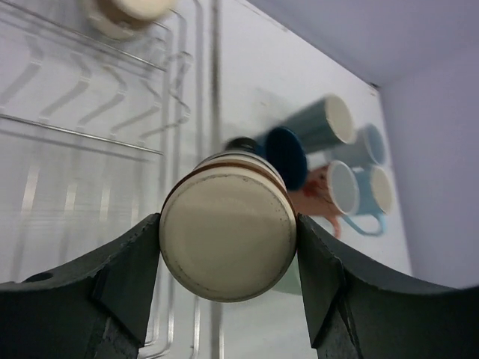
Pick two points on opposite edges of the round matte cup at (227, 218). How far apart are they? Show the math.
True size ≈ 6.8 cm
Edge pixels: (227, 155), (227, 301)
Size in pixels = 301 − 155 = 146 px
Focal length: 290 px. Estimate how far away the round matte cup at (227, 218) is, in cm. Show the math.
Distance from the camera = focal length × true size / size in pixels = 290 × 6.8 / 146 = 13.5 cm
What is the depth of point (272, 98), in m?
0.526
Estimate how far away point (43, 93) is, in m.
0.282
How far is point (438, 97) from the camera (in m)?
0.826
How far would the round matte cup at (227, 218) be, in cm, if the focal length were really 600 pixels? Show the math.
Distance from the camera = focal length × true size / size in pixels = 600 × 6.8 / 146 = 27.9 cm
